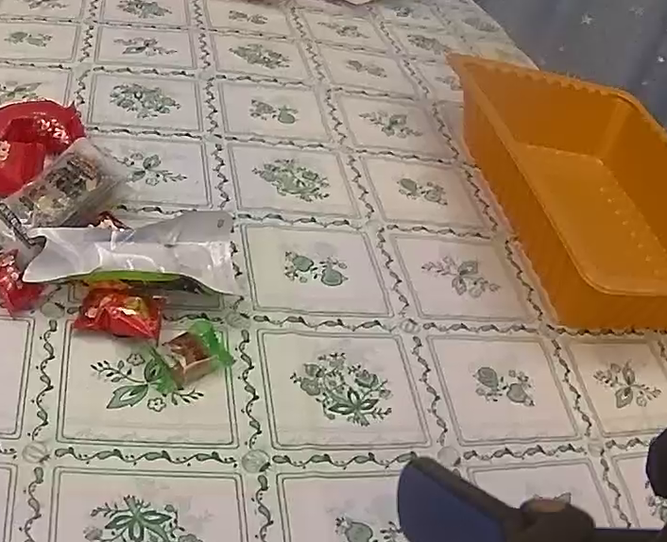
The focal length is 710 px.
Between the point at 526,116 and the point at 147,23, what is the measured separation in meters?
0.35

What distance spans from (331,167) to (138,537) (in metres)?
0.31

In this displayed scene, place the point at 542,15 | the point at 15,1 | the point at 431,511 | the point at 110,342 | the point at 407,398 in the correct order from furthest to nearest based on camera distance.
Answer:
1. the point at 542,15
2. the point at 15,1
3. the point at 407,398
4. the point at 110,342
5. the point at 431,511

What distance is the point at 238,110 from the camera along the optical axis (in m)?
0.54

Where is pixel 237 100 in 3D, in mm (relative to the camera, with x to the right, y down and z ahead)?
(-73, -135, 544)

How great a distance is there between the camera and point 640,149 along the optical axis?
0.61 m

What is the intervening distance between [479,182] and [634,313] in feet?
0.56

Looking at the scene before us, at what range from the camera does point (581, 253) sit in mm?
402

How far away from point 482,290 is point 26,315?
0.920 ft

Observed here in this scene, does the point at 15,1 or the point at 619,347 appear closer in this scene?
the point at 619,347

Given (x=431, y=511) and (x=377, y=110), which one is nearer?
(x=431, y=511)

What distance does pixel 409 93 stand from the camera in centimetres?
62.7

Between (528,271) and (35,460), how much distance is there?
0.35 m

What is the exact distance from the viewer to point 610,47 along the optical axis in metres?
1.06

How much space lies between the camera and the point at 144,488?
293mm

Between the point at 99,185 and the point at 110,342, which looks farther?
the point at 99,185

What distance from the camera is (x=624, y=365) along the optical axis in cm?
44.5

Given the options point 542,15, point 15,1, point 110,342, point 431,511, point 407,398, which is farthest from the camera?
point 542,15

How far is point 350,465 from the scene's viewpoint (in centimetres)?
33.3

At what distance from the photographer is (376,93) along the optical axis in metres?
0.61

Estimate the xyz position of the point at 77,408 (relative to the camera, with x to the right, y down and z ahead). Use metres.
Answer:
(-0.119, 0.065, 0.312)

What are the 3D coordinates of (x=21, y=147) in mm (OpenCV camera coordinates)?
(-189, -78, 400)

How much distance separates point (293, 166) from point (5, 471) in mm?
298
